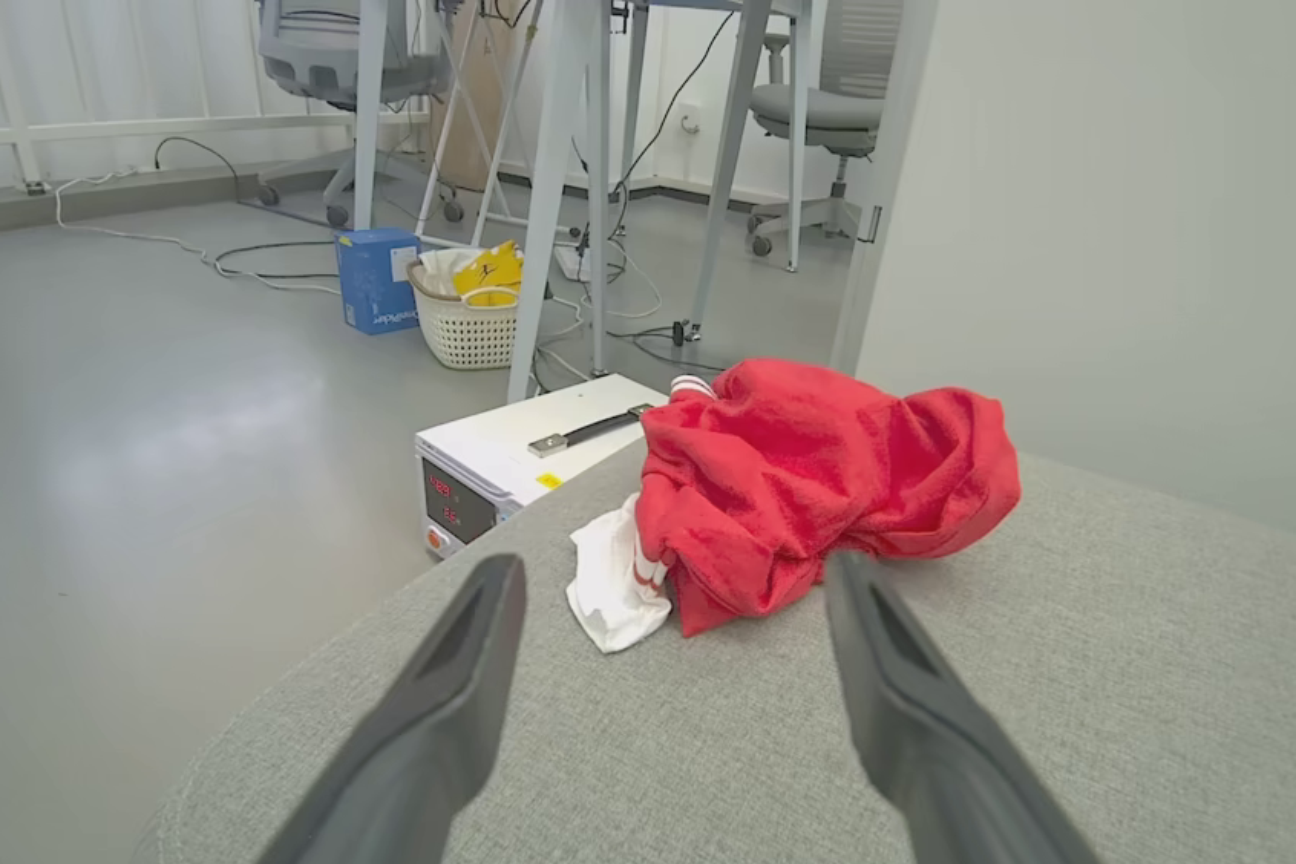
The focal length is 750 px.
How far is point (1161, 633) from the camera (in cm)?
32.1
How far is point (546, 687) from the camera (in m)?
0.294
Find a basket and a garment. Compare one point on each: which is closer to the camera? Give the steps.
Basket: pixel (471, 316), depth ≈ 145.1 cm
Garment: pixel (815, 475), depth ≈ 33.3 cm
Depths: 33.3 < 145.1
Answer: garment
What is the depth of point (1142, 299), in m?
0.623
